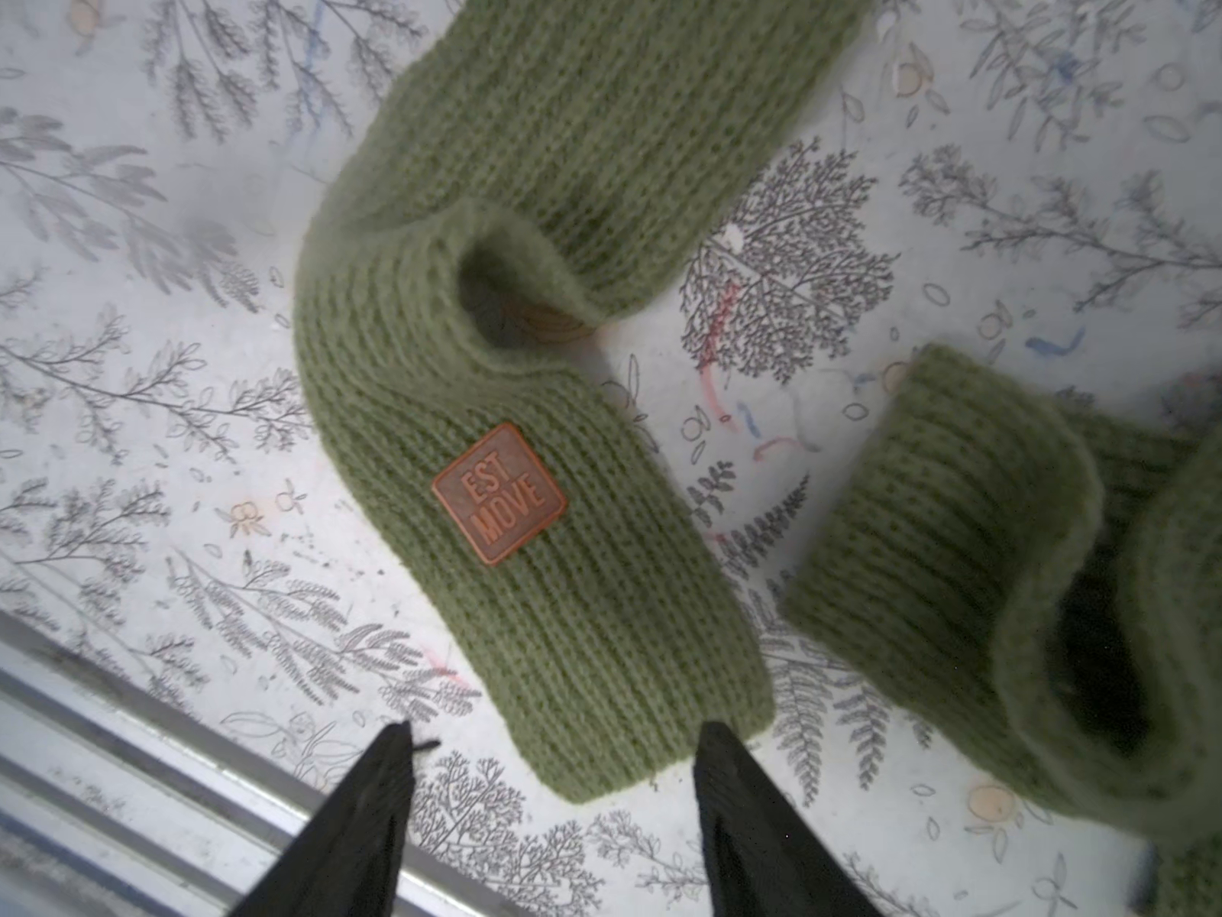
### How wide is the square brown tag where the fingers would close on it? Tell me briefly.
About 30 mm across.

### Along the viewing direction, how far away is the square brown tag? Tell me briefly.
I'd say 152 mm.

